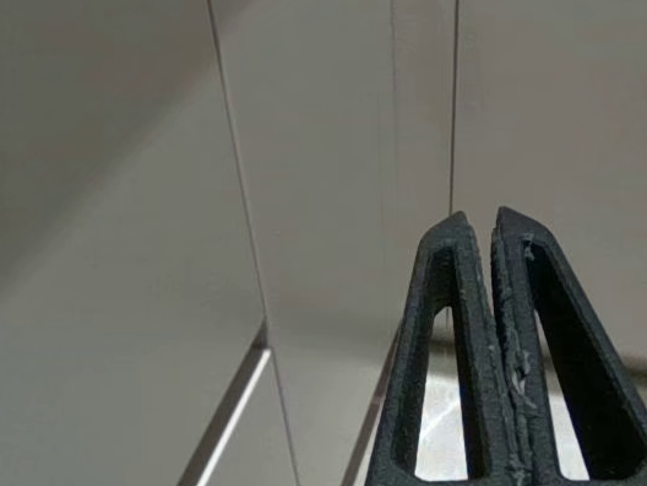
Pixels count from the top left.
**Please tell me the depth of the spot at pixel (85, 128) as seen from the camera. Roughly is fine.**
0.36 m

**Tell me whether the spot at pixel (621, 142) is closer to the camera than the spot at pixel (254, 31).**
no

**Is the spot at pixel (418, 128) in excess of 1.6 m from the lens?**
no

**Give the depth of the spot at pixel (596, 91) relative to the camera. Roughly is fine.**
0.79 m

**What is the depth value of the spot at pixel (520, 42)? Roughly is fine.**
0.78 m

